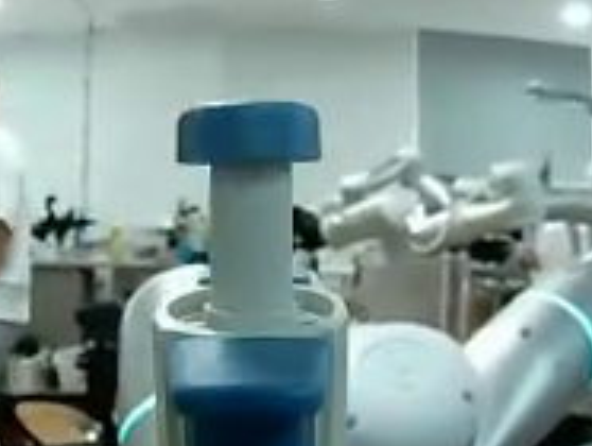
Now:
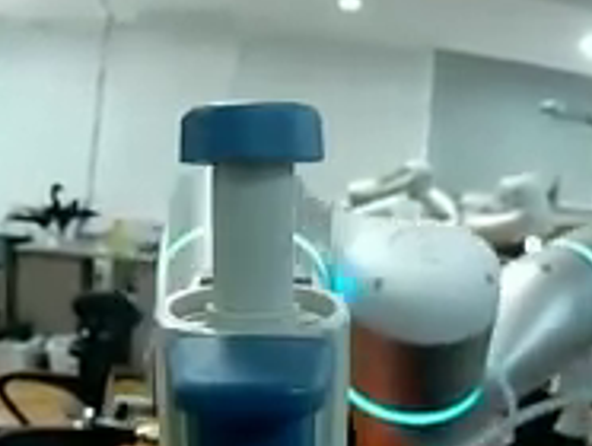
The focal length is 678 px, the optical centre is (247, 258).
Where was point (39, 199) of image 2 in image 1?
[35, 212]
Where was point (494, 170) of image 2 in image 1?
[485, 152]
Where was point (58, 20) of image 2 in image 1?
[39, 32]
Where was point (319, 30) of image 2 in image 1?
[301, 20]
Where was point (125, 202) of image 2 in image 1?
[121, 208]
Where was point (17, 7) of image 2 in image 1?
out of view
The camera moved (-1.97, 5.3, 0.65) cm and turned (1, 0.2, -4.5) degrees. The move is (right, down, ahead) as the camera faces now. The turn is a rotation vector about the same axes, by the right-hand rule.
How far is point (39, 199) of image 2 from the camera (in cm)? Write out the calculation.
In image 1: (35, 212)
Lens distortion: too large to triangulate
Estimated depth ≈ 519.8 cm
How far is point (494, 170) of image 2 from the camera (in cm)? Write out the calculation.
In image 1: (485, 152)
Lens distortion: too large to triangulate
Estimated depth ≈ 519.8 cm
